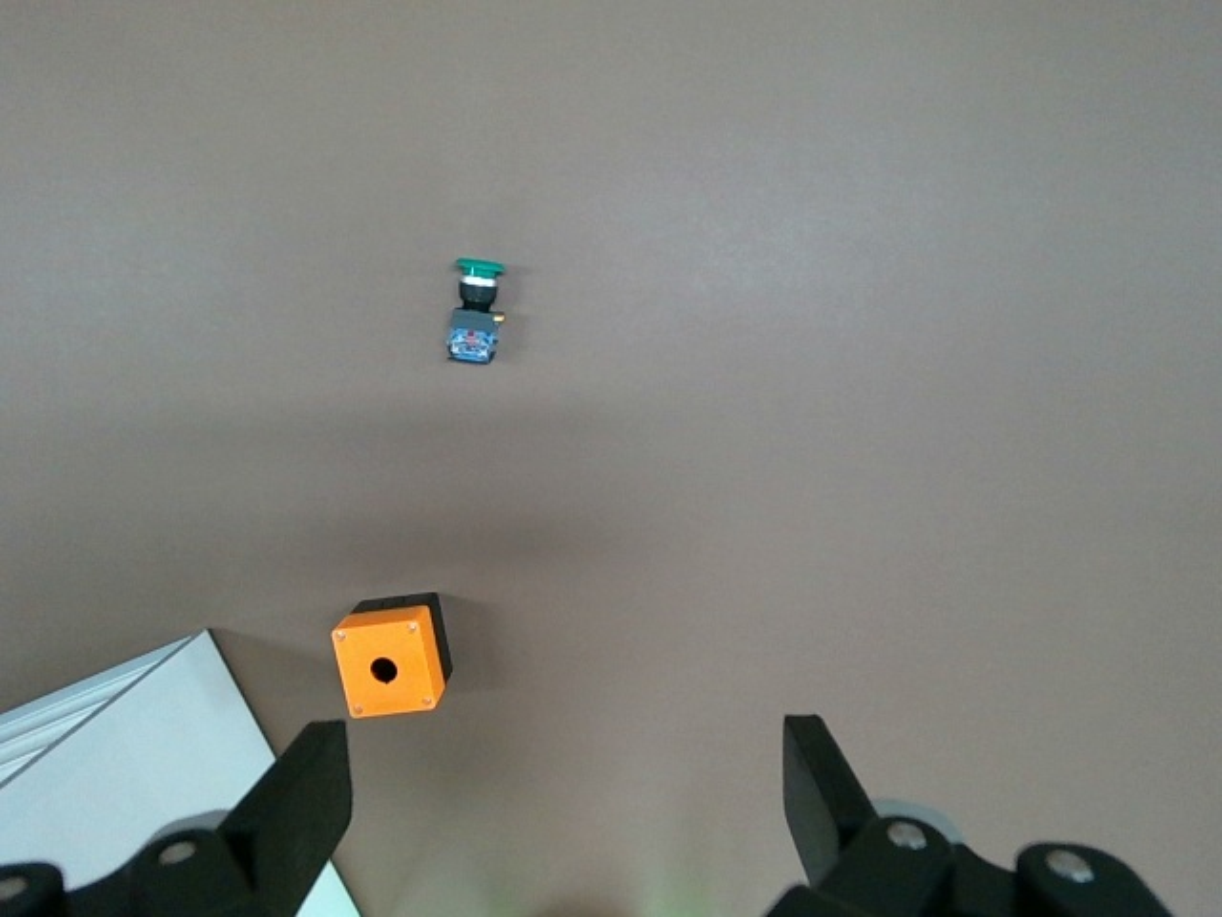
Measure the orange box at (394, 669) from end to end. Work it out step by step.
Physical span ≈ 9.6 cm
Edge pixels: (384, 598), (400, 711)
Span in pixels = √((400 - 384)² + (711 - 598)²) = 114 px
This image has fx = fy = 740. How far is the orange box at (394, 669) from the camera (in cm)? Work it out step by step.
Distance from the camera = focal length · physical span / span in pixels = 740 · 9.6 / 114 = 62.3 cm
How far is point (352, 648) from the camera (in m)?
0.590
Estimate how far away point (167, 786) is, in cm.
53.8
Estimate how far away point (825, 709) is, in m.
0.662
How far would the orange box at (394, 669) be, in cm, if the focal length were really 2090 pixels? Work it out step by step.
Distance from the camera = focal length · physical span / span in pixels = 2090 · 9.6 / 114 = 176.0 cm
